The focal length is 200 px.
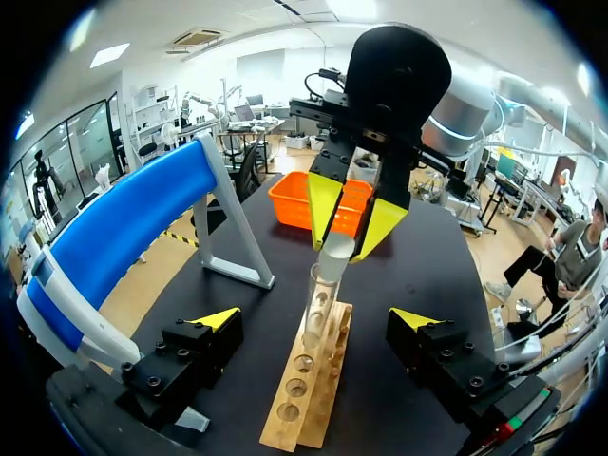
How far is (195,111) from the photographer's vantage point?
2655mm

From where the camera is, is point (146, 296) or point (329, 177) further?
point (146, 296)

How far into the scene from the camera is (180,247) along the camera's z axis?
1509 millimetres

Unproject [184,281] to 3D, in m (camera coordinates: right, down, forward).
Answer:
(-0.268, 0.092, 0.354)

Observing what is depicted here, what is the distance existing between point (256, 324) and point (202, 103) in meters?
2.78

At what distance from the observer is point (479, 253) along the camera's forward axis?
1.52 metres

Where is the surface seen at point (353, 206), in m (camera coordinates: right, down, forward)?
(0.116, -0.088, 0.559)

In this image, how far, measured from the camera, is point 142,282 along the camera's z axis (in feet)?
3.85

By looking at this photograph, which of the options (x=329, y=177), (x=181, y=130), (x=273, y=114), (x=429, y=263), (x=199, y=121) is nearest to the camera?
(x=329, y=177)

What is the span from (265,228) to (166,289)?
281mm

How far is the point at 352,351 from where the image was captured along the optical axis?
0.899ft

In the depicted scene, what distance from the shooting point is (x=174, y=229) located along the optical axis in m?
1.69

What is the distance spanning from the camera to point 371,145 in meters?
0.14

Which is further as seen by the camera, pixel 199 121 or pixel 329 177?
pixel 199 121

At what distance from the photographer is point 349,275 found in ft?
1.28

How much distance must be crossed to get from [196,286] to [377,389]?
0.37 m

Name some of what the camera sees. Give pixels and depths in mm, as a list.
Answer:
- rack (306, 390): 162 mm
- test tube (326, 279): 121 mm

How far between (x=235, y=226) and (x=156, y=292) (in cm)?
142.9
